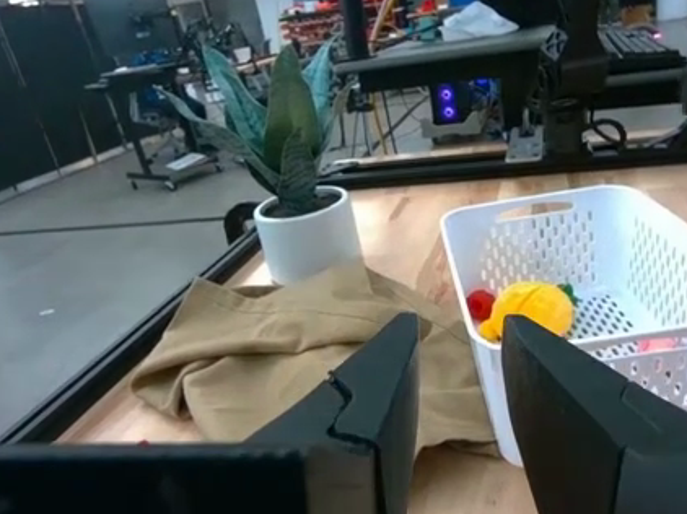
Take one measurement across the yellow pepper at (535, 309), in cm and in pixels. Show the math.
Physical size ≈ 5.6 cm
Endpoints: (490, 313), (573, 306)
Size in the image = sqrt((573 - 490)^2 + (313 - 306)^2) = 83 px
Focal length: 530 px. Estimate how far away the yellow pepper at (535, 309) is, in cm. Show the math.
Depth = focal length * physical size / size in the image = 530 * 5.6 / 83 = 35.8 cm
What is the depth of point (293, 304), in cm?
41.9
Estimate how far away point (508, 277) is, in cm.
43.0
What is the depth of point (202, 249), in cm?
266.9
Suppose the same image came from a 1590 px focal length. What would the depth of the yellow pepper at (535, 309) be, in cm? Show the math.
Depth = focal length * physical size / size in the image = 1590 * 5.6 / 83 = 107.3 cm
